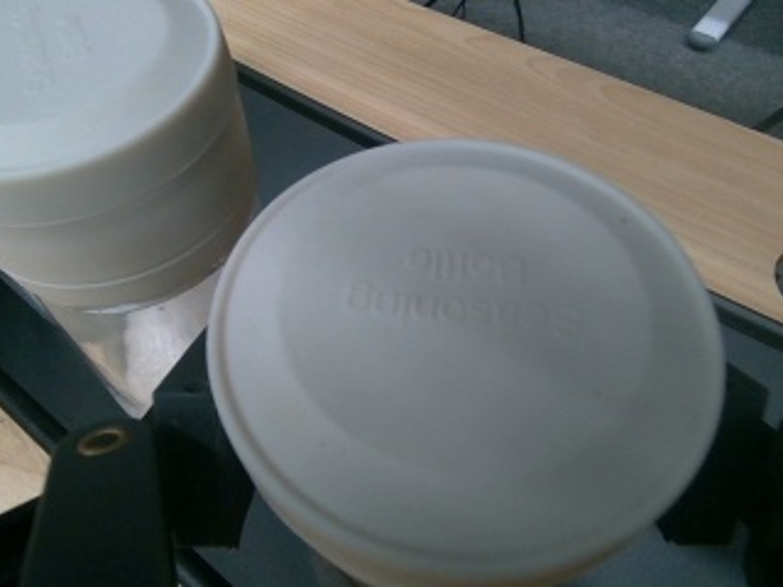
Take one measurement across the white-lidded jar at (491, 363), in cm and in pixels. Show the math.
True size ≈ 6.4 cm
Endpoints: (209, 363), (723, 363)
Size in the image = 723 - 209 = 514 px
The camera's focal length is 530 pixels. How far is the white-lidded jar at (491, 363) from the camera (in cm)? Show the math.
Depth = focal length · true size / size in the image = 530 · 6.4 / 514 = 6.6 cm
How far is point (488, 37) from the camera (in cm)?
33.4
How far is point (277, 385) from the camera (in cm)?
6.6
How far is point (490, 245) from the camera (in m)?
0.076
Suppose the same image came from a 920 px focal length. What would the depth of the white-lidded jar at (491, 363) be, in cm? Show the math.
Depth = focal length · true size / size in the image = 920 · 6.4 / 514 = 11.5 cm
